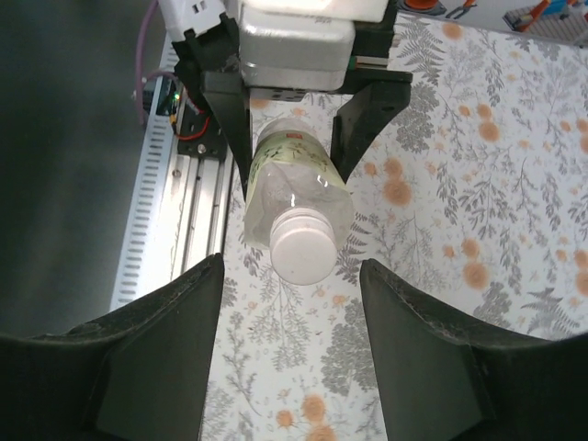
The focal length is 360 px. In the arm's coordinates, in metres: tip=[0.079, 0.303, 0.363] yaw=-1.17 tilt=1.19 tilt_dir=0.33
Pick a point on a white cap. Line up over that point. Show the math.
White cap: pixel (302, 253)
Where the gripper would land: (287, 270)
Offset right in the picture ≈ 0.006 m
Offset up in the picture ≈ 0.007 m
Picture right, in the arm's axes = (cos(yaw), sin(yaw)) = (cos(-1.17), sin(-1.17)) = (0.390, -0.921)
Picture up, in the arm's axes = (-sin(yaw), cos(yaw)) = (0.921, 0.390)
Move = offset right × picture right + offset up × picture up = 0.006 × (0.390, -0.921) + 0.007 × (0.921, 0.390) = (0.009, -0.003) m
New position = tip + move = (0.079, 0.303) + (0.009, -0.003) = (0.088, 0.300) m
Distance to move = √(0.009² + (-0.003)²) = 0.009 m
Already lined up (within 0.02 m)? 0.009 < 0.02, so yes
